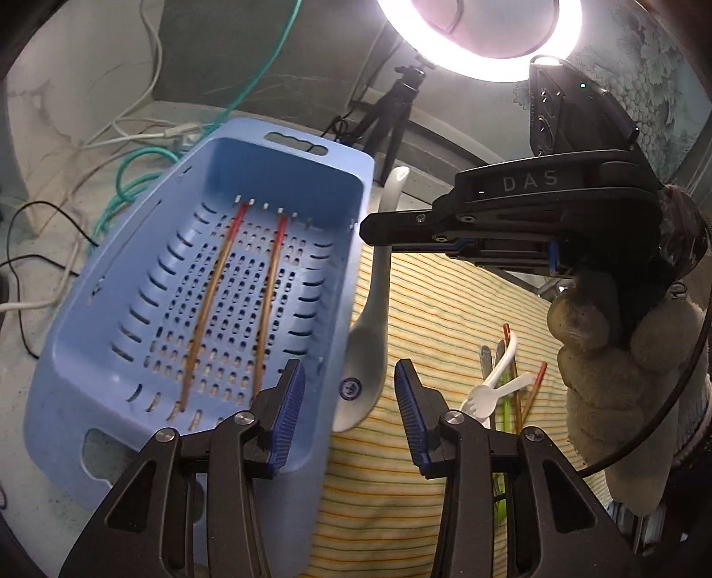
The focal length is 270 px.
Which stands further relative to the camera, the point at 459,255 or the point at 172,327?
the point at 172,327

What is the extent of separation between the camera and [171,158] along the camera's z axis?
205mm

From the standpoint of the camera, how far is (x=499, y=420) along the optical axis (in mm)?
221

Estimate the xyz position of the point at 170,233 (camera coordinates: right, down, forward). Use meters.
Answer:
(-0.165, -0.057, 0.206)

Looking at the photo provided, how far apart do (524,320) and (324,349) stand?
11.49 inches

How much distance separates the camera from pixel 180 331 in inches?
7.42

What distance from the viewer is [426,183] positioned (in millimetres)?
417

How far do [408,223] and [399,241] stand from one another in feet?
0.037

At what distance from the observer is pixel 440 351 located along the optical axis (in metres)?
0.241

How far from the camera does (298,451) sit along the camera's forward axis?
122mm

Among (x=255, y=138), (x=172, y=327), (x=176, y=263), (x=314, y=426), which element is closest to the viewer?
(x=314, y=426)

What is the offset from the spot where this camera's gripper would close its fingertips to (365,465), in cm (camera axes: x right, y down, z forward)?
(1.0, 7.9, 2.8)

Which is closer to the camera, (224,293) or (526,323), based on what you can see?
(224,293)

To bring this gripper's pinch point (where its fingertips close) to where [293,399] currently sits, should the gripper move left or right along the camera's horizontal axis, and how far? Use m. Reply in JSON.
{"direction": "left", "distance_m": 0.022}

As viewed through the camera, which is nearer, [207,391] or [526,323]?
[207,391]

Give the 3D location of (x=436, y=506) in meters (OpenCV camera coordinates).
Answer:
(0.065, 0.161, 0.156)

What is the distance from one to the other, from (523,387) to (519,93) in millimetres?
458

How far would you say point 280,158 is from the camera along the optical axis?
247 millimetres

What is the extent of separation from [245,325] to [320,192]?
156mm

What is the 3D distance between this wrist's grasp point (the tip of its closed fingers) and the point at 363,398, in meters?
0.033

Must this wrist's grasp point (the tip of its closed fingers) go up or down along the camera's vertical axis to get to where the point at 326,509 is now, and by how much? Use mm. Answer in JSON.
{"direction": "down", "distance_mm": 102}

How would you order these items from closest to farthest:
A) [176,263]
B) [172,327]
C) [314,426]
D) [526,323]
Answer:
[314,426]
[172,327]
[176,263]
[526,323]

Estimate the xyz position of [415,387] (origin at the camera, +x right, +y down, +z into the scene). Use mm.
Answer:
(24, 34, 96)

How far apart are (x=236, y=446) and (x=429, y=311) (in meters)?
0.228

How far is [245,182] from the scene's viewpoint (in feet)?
0.873

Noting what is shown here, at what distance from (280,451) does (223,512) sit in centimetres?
3.3

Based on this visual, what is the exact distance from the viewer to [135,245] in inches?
6.22
